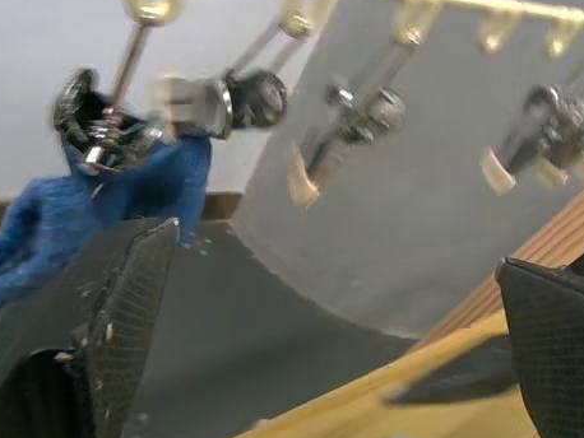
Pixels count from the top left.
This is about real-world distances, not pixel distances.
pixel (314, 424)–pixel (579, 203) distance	39.4 cm
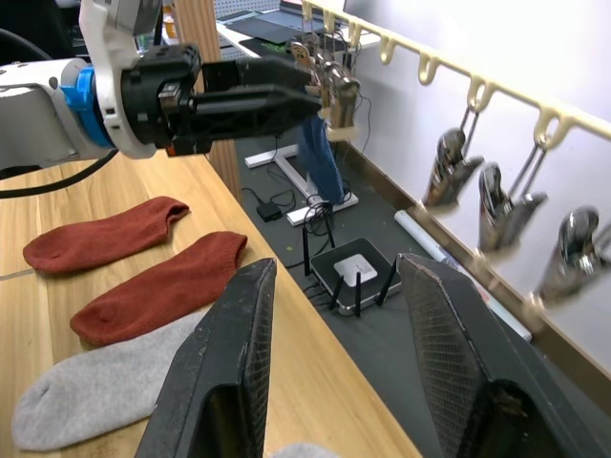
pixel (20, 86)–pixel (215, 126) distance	10.9 cm
